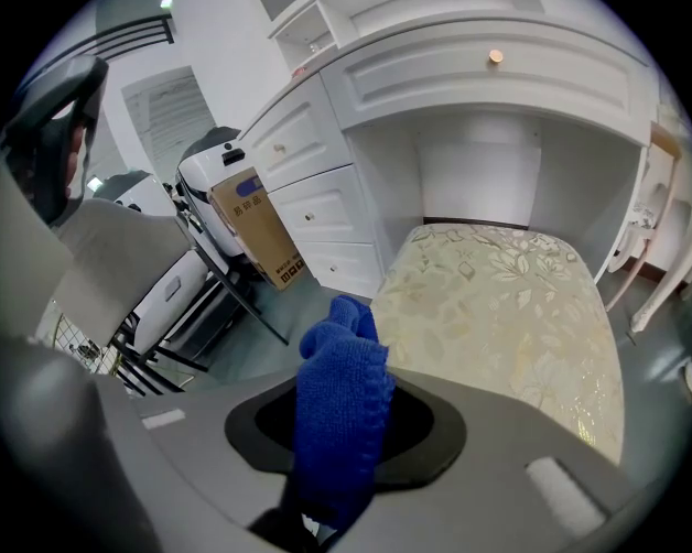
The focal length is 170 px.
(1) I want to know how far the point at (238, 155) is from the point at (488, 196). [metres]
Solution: 1.500 metres
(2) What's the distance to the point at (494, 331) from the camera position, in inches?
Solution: 3.7 inches
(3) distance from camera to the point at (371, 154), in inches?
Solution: 15.0 inches
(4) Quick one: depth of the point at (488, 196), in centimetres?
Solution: 63.8 centimetres
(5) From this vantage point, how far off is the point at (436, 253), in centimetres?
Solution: 17.1 centimetres
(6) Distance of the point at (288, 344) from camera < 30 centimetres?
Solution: no
